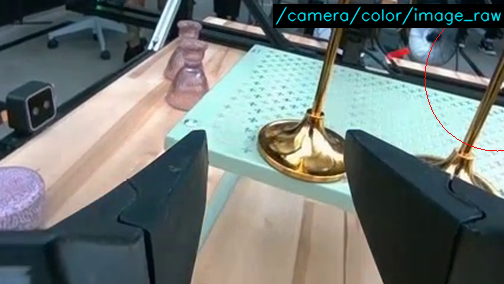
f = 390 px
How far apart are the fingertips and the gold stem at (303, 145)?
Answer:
Approx. 140 mm
